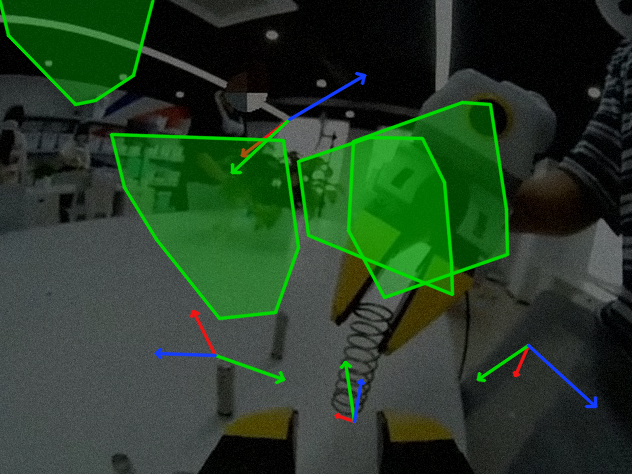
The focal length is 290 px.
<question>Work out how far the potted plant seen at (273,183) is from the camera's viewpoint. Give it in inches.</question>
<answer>33.3 in</answer>
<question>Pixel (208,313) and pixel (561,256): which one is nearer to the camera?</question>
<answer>Pixel (208,313)</answer>
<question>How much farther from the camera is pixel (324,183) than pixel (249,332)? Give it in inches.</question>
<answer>21.1 in</answer>
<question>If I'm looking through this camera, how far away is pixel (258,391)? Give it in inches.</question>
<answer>9.8 in</answer>
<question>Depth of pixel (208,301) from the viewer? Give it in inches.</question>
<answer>17.0 in</answer>
